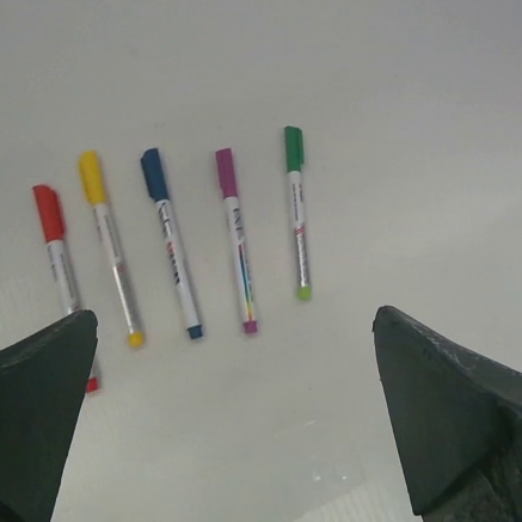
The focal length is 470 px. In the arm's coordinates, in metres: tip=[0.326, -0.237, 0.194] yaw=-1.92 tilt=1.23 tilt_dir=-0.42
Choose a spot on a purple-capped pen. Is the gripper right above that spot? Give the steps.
Purple-capped pen: at (226, 172)
Going straight down, the gripper lands at: (191, 376)
Gap right in the image: about 0.017 m
Gap up in the image: about 0.147 m
Image right, in the arm's axes = (cos(yaw), sin(yaw)) = (cos(-1.92), sin(-1.92)) = (-0.342, -0.940)
Image up, in the arm's axes = (-sin(yaw), cos(yaw)) = (0.940, -0.342)
Move = gap right * image right + gap up * image up = 0.017 * (-0.342, -0.940) + 0.147 * (0.940, -0.342) = (0.132, -0.066) m
Target = tip + move = (0.326, -0.237) + (0.132, -0.066) = (0.458, -0.303) m
Distance to move = sqrt(0.132^2 + (-0.066)^2) = 0.148 m
Lined up (within 0.02 m)? 0.148 >= 0.02, so no
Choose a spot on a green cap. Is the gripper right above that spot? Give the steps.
Green cap: at (293, 134)
Going straight down, the gripper lands at: (191, 376)
Gap right in the image: about 0.070 m
Gap up in the image: about 0.187 m
Image right, in the arm's axes = (cos(yaw), sin(yaw)) = (cos(-1.92), sin(-1.92)) = (-0.342, -0.940)
Image up, in the arm's axes = (-sin(yaw), cos(yaw)) = (0.940, -0.342)
Move = gap right * image right + gap up * image up = 0.070 * (-0.342, -0.940) + 0.187 * (0.940, -0.342) = (0.152, -0.130) m
Target = tip + move = (0.326, -0.237) + (0.152, -0.130) = (0.478, -0.367) m
Distance to move = sqrt(0.152^2 + (-0.130)^2) = 0.200 m
Lined up (within 0.02 m)? 0.200 >= 0.02, so no
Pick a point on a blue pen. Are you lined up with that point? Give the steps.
Blue pen: at (152, 160)
Going straight down, the gripper lands at: (191, 376)
Gap right in the image: about -0.037 m
Gap up in the image: about 0.149 m
Image right, in the arm's axes = (cos(yaw), sin(yaw)) = (cos(-1.92), sin(-1.92)) = (-0.342, -0.940)
Image up, in the arm's axes = (-sin(yaw), cos(yaw)) = (0.940, -0.342)
Move = gap right * image right + gap up * image up = -0.037 * (-0.342, -0.940) + 0.149 * (0.940, -0.342) = (0.153, -0.016) m
Target = tip + move = (0.326, -0.237) + (0.153, -0.016) = (0.479, -0.253) m
Distance to move = sqrt(0.153^2 + (-0.016)^2) = 0.154 m
Lined up (within 0.02 m)? 0.154 >= 0.02, so no
